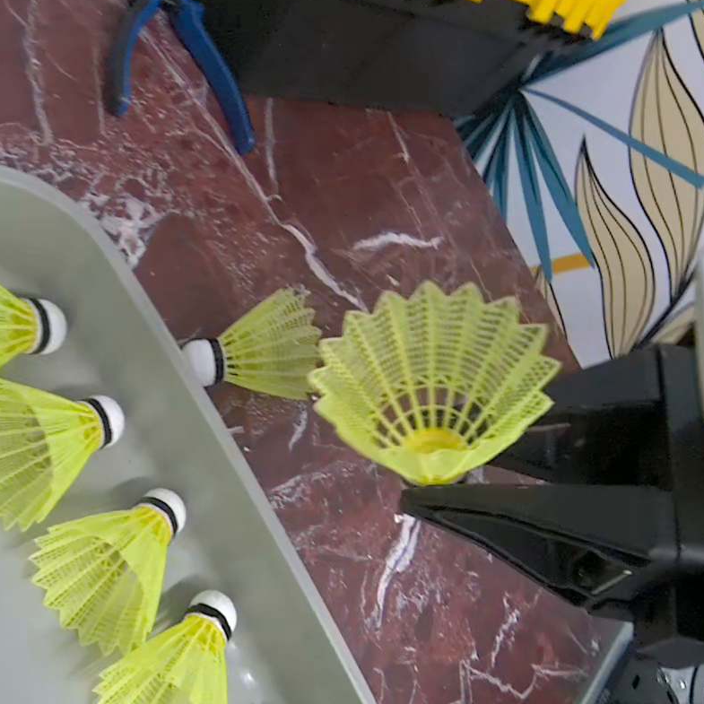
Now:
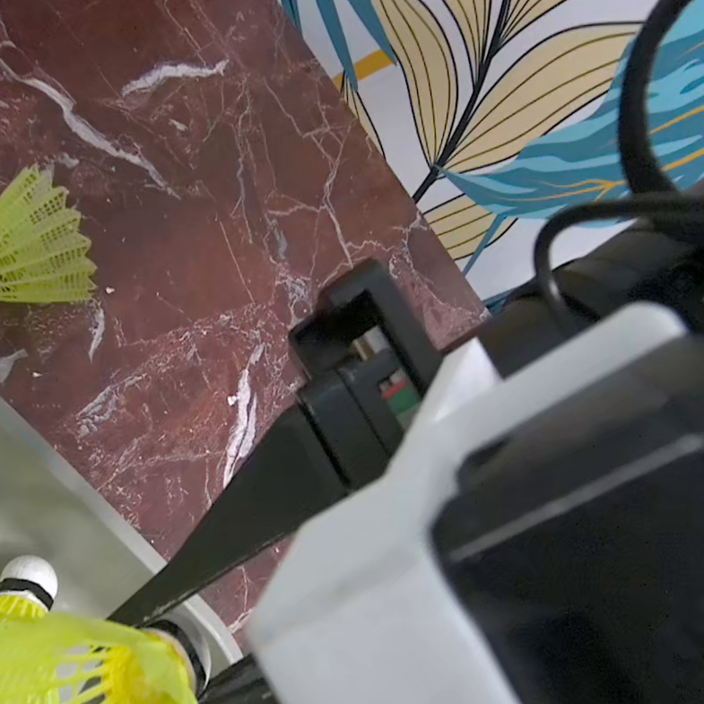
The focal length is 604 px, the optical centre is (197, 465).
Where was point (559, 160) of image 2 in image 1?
out of view
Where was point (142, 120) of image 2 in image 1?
[365, 271]
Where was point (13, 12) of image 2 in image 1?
[285, 175]
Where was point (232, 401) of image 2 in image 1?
[398, 519]
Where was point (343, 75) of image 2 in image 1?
[539, 267]
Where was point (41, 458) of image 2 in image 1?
[257, 508]
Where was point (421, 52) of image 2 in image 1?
[620, 261]
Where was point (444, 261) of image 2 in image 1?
hidden
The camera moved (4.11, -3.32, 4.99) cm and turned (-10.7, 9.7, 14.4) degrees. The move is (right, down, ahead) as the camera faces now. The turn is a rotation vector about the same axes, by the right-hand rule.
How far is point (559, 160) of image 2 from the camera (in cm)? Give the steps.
Same point in image 1: out of view, so can't triangulate
Estimated depth ≈ 57.9 cm
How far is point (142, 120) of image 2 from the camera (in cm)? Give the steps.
Same point in image 1: (365, 271)
Lens distortion: small, but non-square pixels can throw off triangulation
Estimated depth ≈ 41.3 cm
